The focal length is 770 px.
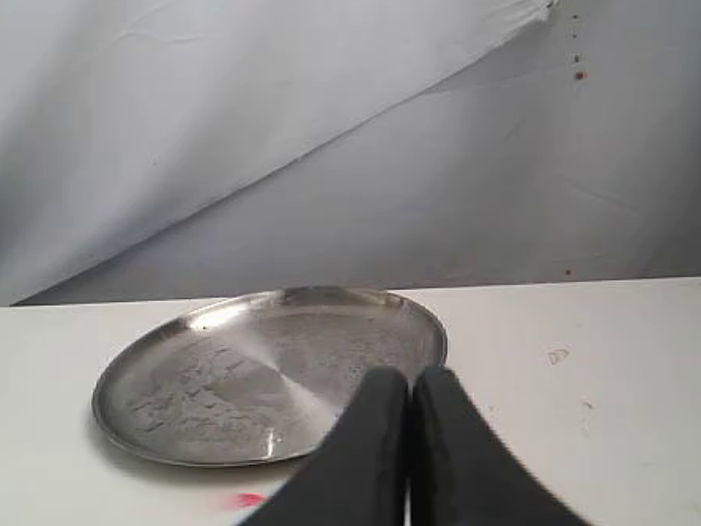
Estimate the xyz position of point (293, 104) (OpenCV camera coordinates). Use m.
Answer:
(-0.067, -0.188, 0.923)

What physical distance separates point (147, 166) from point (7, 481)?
0.529 meters

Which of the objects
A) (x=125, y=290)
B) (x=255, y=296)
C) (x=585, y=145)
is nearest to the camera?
(x=255, y=296)

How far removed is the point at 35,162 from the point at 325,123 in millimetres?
367

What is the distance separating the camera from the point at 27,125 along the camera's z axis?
971 mm

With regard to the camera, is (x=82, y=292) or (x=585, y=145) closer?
(x=585, y=145)

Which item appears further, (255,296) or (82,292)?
(82,292)

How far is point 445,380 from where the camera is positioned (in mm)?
109

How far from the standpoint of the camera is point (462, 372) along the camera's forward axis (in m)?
0.588

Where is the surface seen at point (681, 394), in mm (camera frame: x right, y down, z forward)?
(230, 92, 532)

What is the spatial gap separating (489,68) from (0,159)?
0.609 meters

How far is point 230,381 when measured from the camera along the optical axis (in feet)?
2.009

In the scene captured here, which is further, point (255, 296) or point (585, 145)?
point (585, 145)

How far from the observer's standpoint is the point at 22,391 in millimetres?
640

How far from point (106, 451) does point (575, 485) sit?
31.1cm

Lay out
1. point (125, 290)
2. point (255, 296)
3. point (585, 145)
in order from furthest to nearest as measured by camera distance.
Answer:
point (125, 290)
point (585, 145)
point (255, 296)

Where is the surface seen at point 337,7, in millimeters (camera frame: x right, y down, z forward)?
(-14, -284, 861)

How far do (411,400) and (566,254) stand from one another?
905 mm

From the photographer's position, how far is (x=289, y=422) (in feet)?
1.799

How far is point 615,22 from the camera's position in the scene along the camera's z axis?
0.836m

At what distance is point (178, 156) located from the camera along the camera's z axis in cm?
97.8

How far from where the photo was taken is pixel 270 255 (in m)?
1.047

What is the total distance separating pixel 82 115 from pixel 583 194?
2.014 ft
